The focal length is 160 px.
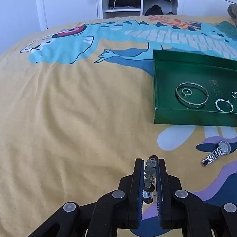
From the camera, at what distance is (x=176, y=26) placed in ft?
2.142

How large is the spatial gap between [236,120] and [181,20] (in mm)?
824

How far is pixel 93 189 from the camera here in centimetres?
19.1

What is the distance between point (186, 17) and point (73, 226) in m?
1.213

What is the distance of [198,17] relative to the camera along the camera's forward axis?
2.880 feet

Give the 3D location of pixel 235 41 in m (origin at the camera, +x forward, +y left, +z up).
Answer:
(0.524, -0.521, 0.374)

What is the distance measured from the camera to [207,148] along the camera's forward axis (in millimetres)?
205

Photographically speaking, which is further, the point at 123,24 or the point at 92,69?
the point at 123,24

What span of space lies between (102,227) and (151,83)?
303mm

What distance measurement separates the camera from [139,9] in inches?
49.69

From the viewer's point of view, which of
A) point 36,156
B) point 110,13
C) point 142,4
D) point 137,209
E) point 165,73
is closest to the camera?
point 137,209

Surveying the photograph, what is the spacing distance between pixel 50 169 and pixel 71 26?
2.964 ft

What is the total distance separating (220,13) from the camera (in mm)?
1001

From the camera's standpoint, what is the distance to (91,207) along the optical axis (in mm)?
71

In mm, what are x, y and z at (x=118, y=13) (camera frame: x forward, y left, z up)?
(1387, 49, 1090)

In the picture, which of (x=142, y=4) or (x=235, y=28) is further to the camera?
(x=142, y=4)

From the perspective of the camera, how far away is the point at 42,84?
0.356 m
